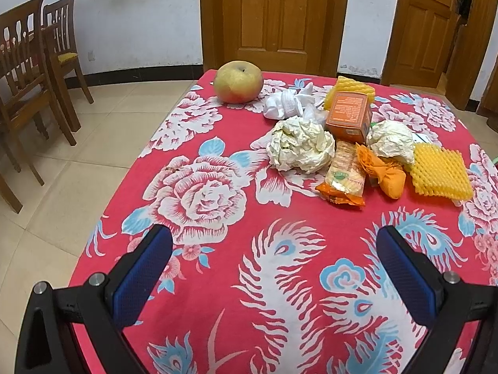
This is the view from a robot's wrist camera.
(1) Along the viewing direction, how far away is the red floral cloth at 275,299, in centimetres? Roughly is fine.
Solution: ~16 centimetres
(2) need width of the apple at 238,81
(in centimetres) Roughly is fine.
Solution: ~7 centimetres
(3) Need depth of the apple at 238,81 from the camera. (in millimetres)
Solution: ~333 millimetres
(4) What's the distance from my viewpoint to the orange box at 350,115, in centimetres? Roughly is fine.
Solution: ~27 centimetres
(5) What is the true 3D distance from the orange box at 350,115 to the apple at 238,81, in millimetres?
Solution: ~164 millimetres
